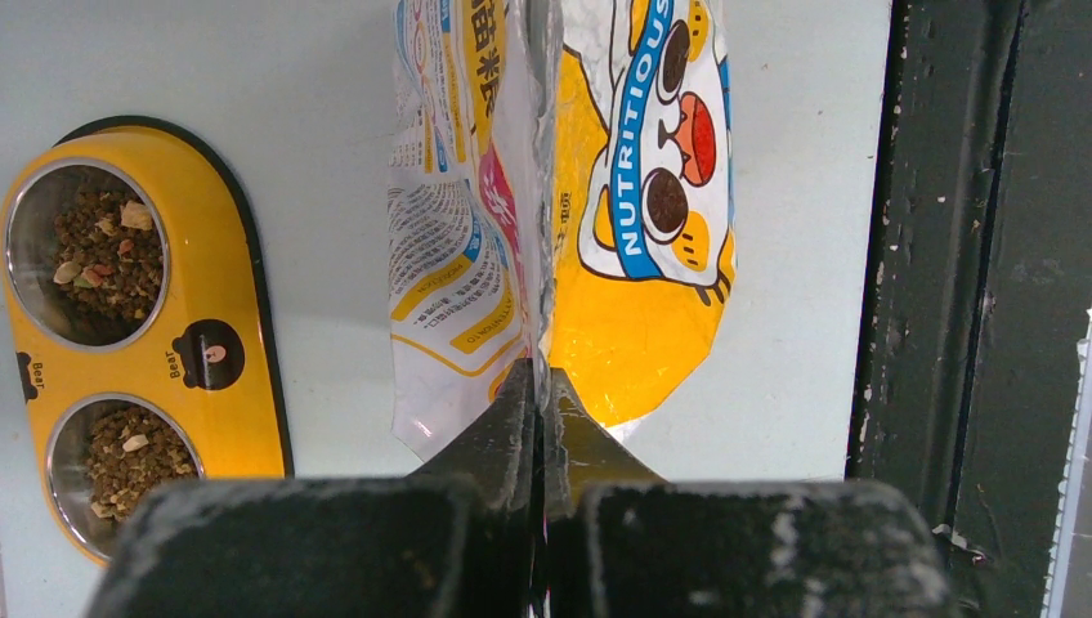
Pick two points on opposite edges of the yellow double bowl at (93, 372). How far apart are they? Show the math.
Actual size ≈ 18.3 cm
Edges: (18, 359), (262, 315)
Size in pixels = √((262 - 18)² + (359 - 315)²) = 248 px
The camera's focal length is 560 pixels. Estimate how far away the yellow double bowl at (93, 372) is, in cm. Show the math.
Depth = focal length × actual size / size in pixels = 560 × 18.3 / 248 = 41.3 cm
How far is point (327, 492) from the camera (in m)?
0.03
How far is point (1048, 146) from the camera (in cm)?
32.2
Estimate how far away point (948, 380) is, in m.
0.35
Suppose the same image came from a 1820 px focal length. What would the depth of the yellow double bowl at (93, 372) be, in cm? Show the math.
Depth = focal length × actual size / size in pixels = 1820 × 18.3 / 248 = 134.3 cm
